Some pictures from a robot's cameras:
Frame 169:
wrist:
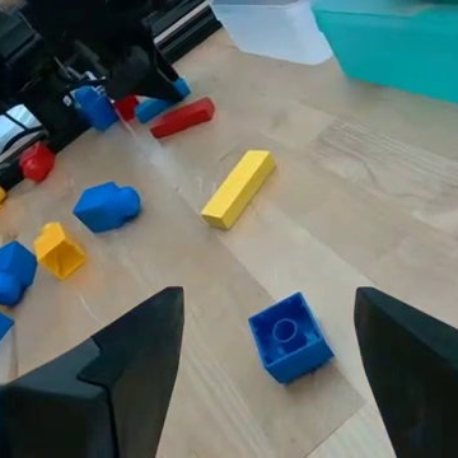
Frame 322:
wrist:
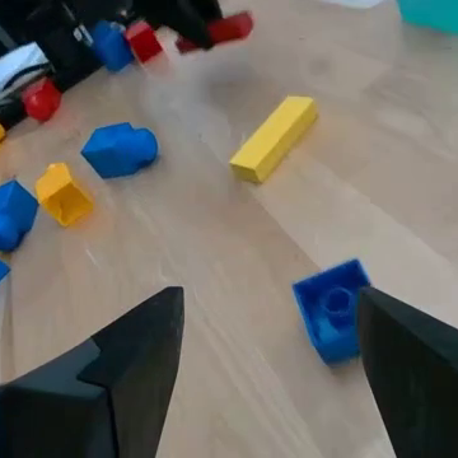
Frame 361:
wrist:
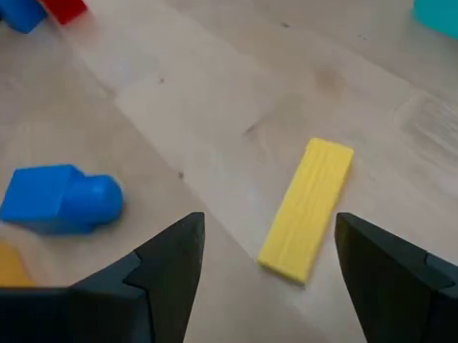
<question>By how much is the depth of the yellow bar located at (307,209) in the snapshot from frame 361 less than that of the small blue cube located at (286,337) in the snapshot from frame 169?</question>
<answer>6.4 cm</answer>
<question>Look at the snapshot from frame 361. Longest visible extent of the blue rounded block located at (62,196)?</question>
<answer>approximately 6.2 cm</answer>
